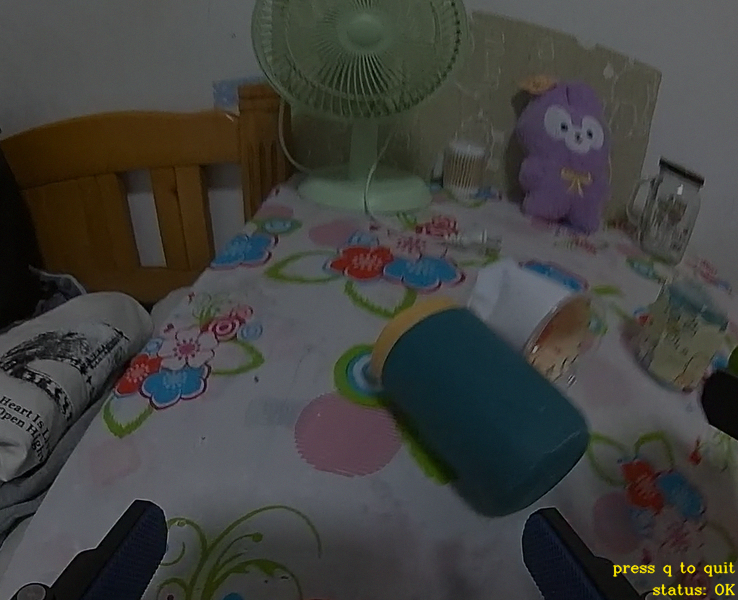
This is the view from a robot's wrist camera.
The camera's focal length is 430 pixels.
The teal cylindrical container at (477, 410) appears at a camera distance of 0.178 m.
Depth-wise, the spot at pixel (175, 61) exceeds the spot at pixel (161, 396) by 0.337 m.
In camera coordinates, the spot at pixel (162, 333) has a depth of 0.282 m.
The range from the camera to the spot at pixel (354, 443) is 0.215 m.
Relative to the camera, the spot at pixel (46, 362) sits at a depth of 0.353 m.
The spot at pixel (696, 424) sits 0.246 m from the camera.
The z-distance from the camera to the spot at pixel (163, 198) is 0.662 m.
